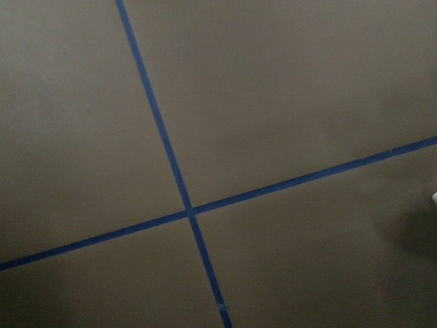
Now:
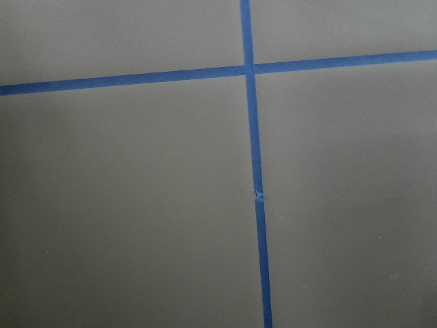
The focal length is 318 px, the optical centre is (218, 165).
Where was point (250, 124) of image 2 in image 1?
[200, 253]
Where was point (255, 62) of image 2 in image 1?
[192, 206]
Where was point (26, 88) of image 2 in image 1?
[37, 256]
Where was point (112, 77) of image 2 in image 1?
[93, 238]
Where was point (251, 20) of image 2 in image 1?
[183, 177]
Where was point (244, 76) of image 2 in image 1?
[187, 218]
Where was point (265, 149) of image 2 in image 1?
[216, 270]
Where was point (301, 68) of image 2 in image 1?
[229, 203]
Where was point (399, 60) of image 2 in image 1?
[306, 180]
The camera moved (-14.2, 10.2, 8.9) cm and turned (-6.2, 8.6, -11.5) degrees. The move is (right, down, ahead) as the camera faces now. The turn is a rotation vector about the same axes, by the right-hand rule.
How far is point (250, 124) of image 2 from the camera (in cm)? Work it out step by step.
Same point in image 1: (200, 253)
Lens distortion: small
Without the rotation = (200, 253) rotated by (6.2, -8.6, 11.5) degrees = (139, 209)
Shift in x = 139 − 250 = -111 px
Pixels from centre = 139 − 218 = -79 px
Depth = (focal length × move right − pixels from centre × move ahead) / shift = (318 × (-14.2) − (-79) × 8.9) / (-111) = (-4515.6 − (-703.1)) / (-111) = -3812.5 / (-111) = 34.3 cm
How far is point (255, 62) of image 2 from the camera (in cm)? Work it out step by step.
Same point in image 1: (192, 206)
Lens distortion: small
Without the rotation = (192, 206) rotated by (6.2, -8.6, 11.5) degrees = (139, 161)
Shift in x = 139 − 255 = -116 px
Pixels from centre = 139 − 218 = -79 px
Depth = (focal length × move right − pixels from centre × move ahead) / shift = (318 × (-14.2) − (-79) × 8.9) / (-116) = (-4515.6 − (-703.1)) / (-116) = -3812.5 / (-116) = 32.9 cm
